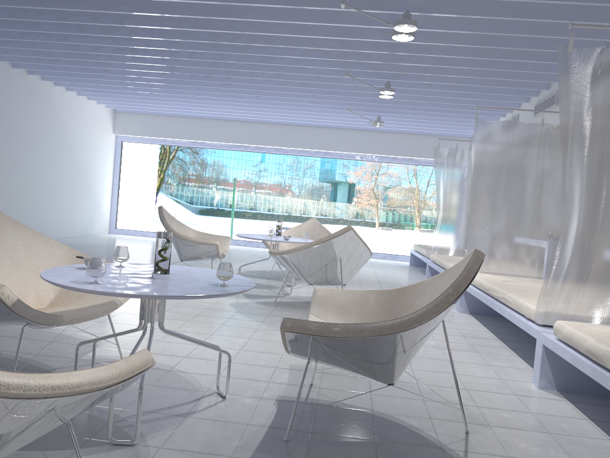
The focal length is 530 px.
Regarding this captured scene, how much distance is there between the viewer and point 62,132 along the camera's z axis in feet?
28.8

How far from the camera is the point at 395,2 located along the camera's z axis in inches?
163

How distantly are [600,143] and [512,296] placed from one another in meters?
1.17

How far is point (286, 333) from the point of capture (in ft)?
6.10

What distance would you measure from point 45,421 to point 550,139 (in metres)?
4.97

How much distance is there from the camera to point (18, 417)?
1.02 metres

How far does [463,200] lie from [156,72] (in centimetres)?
452

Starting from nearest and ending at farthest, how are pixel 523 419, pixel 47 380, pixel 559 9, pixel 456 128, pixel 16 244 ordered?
pixel 47 380, pixel 523 419, pixel 16 244, pixel 559 9, pixel 456 128

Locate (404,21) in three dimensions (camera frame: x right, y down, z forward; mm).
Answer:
(712, -1485, 3791)

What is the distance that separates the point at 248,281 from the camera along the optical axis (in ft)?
7.35

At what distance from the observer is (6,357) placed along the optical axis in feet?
8.57

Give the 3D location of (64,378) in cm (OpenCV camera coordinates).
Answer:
(-48, 30, 106)

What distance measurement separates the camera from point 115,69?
7.24 metres

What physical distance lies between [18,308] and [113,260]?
4765 millimetres

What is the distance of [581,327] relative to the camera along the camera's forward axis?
2600 mm

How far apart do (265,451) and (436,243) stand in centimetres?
578

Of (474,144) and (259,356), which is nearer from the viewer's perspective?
(259,356)

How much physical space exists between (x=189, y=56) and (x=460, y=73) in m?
3.05

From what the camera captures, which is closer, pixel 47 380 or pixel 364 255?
pixel 47 380

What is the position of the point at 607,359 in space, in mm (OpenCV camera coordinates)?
(1238, 535, 2163)

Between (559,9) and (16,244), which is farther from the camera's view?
(559,9)

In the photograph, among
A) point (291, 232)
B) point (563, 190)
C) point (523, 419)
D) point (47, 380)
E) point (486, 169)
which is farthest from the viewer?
point (291, 232)

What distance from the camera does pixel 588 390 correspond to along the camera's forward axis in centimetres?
284
